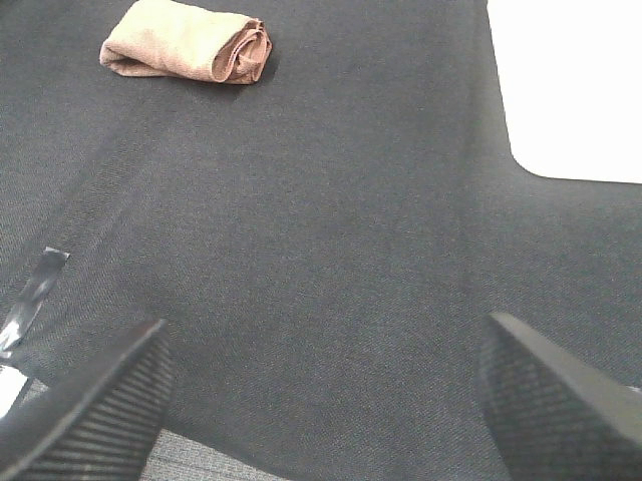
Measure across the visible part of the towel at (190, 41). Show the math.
True size ≈ 17.4 cm
Opposite edges: (109, 35), (271, 47)
Apparent size = √((271 - 109)² + (47 - 35)²) = 162 px
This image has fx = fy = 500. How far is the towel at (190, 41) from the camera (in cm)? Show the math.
Distance from the camera = focal length · true size / apparent size = 500 · 17.4 / 162 = 53.7 cm
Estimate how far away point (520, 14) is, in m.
0.553
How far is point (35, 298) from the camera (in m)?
0.396
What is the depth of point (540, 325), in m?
0.363
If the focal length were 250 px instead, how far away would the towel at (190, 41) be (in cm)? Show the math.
Distance from the camera = focal length · true size / apparent size = 250 · 17.4 / 162 = 26.9 cm
